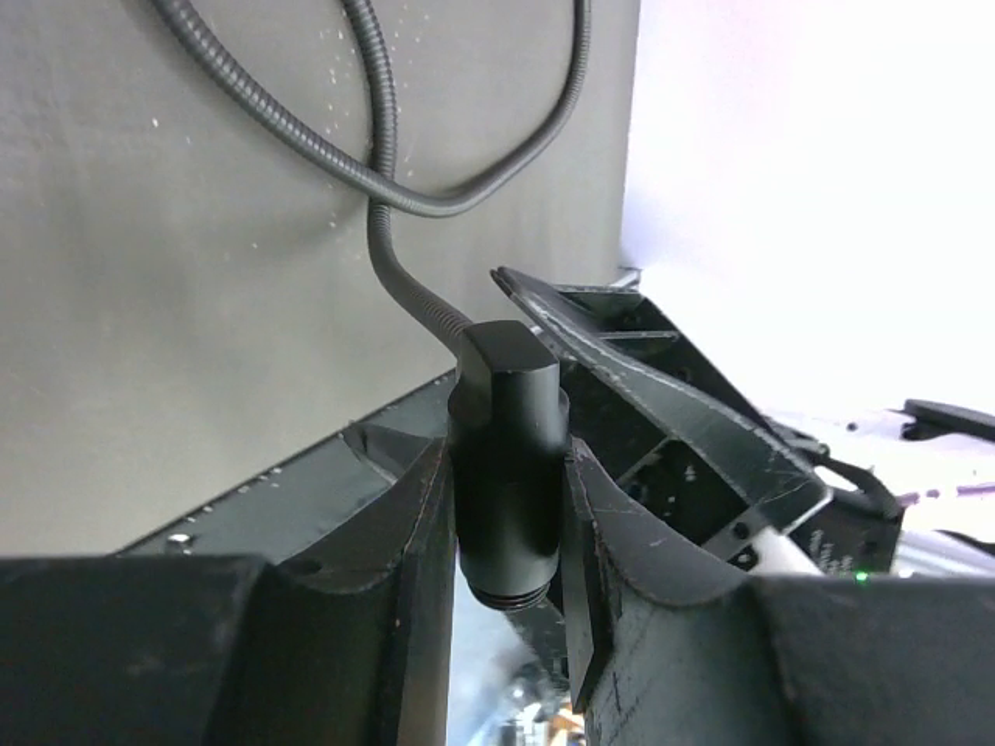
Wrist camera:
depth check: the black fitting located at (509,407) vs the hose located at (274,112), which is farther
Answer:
The hose.
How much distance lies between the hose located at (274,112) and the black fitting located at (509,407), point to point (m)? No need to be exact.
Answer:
About 0.27 m.
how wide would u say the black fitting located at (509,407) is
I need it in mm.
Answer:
About 23 mm.
